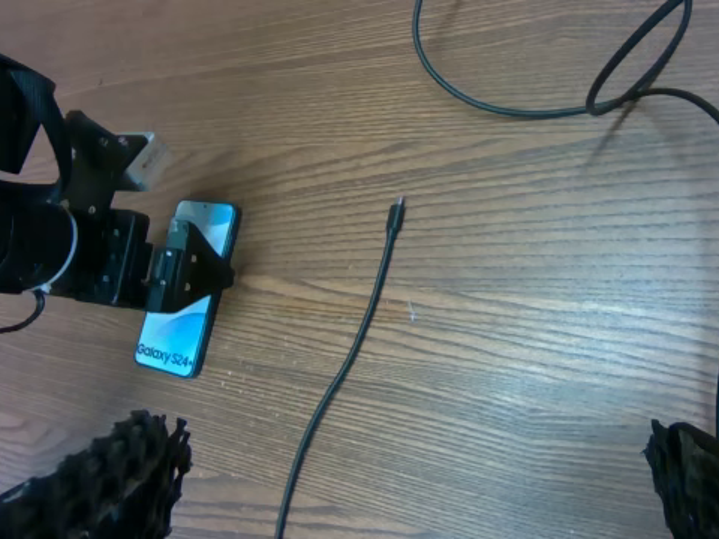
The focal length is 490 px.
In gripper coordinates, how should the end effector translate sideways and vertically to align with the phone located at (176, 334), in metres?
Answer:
It's 0.222 metres left and 0.160 metres down in the gripper's frame.
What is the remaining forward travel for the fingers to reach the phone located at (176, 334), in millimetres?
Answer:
Approximately 289 millimetres.
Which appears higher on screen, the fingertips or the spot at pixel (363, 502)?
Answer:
In the photo, the fingertips appear higher than the spot at pixel (363, 502).
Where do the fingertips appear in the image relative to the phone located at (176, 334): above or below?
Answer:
The fingertips appear below the phone located at (176, 334) in the image.
